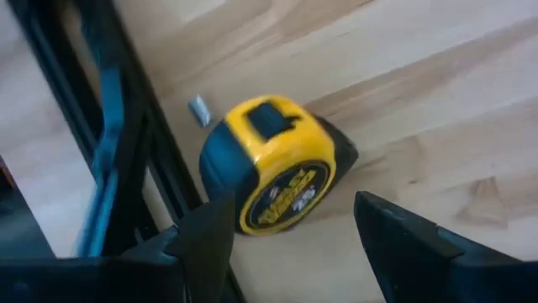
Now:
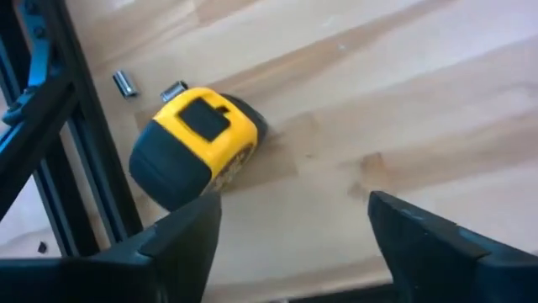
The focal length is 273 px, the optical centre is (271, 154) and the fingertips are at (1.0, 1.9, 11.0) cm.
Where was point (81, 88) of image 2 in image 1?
[153, 122]
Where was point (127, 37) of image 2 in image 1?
[199, 56]
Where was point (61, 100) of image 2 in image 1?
[139, 141]
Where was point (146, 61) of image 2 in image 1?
[223, 82]
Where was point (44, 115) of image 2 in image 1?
[131, 162]
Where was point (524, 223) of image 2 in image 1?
out of view
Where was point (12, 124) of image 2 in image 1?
[104, 178]
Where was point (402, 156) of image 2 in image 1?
[520, 181]
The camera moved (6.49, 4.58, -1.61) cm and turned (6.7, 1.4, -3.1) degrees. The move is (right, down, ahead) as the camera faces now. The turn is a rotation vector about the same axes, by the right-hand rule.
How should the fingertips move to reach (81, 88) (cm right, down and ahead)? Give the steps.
In image 1: (153, 122)
Lens distortion: small
Corrected for the turn = (153, 122) rotated by (-6.7, -1.4, 3.1) degrees = (147, 147)
Shift in x = 147 - 81 = 66 px
Pixels from centre = 147 - 271 = -124 px
Depth = (focal length * move right - pixels from centre * move ahead) / shift = (273 * 6.49 - (-124) * (-1.61)) / 66 = (1771.77 - 199.64) / 66 = 1572.13 / 66 = 23.8 cm
Right of the camera ~ -16.8 cm
Down from the camera ~ -5.8 cm
From the fingertips = (right, down, depth) - fingertips = (-16.8, -5.8, 23.8) - (1.0, 1.9, 11.0) = (-17.8, -7.7, 12.8) cm
Is that point where the fingertips would close? no
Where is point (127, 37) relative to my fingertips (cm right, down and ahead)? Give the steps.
In image 1: (199, 56)
Lens distortion: small
Corrected for the turn = (199, 56) rotated by (-6.7, -1.4, 3.1) degrees = (199, 86)
Shift in x = 199 - 127 = 72 px
Pixels from centre = 199 - 271 = -72 px
Depth = (focal length * move right - pixels from centre * move ahead) / shift = (273 * 6.49 - (-72) * (-1.61)) / 72 = (1771.77 - 115.92) / 72 = 1655.85 / 72 = 23.0 cm
Right of the camera ~ -12.4 cm
Down from the camera ~ -9.9 cm
From the fingertips = (right, down, depth) - fingertips = (-12.4, -9.9, 23.0) - (1.0, 1.9, 11.0) = (-13.4, -11.8, 12.0) cm
Is that point where the fingertips would close? no
